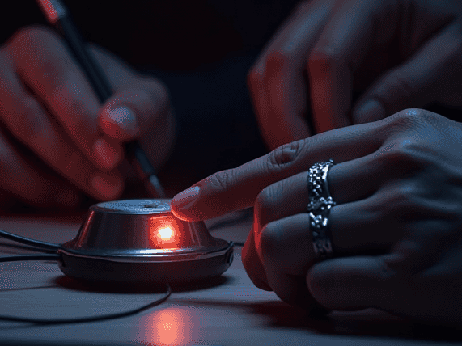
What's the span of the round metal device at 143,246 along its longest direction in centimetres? 6 centimetres.
